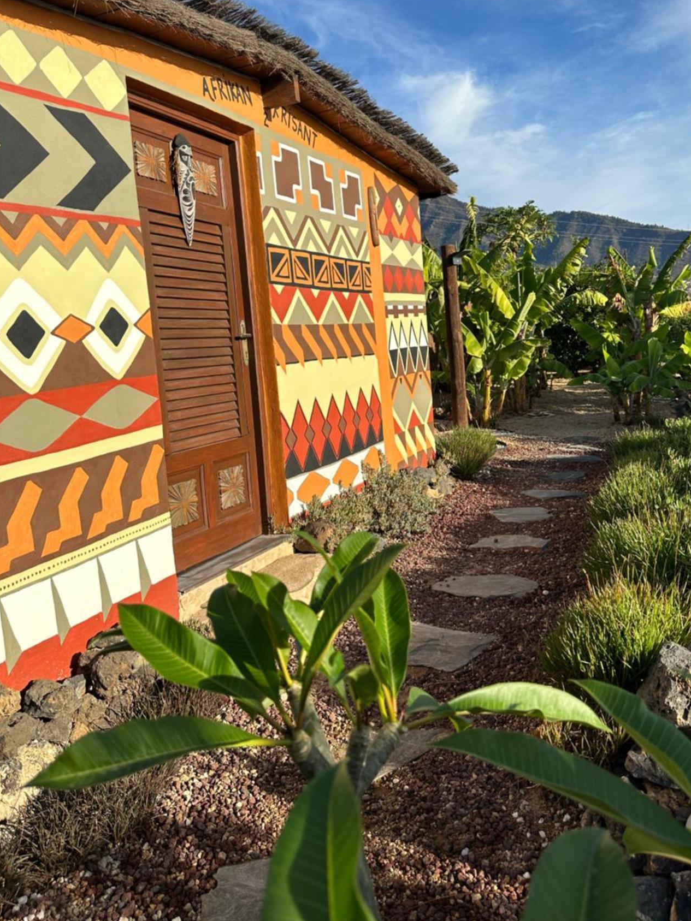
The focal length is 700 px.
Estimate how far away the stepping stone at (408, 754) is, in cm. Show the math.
Endpoints: (377, 776), (445, 732)
Physical size: about 35.3 cm
Size in the image = sqrt((445 - 377)^2 + (776 - 732)^2) = 81 px
Distance from the camera = focal length * physical size / size in the image = 700 * 35.3 / 81 = 305.1 cm
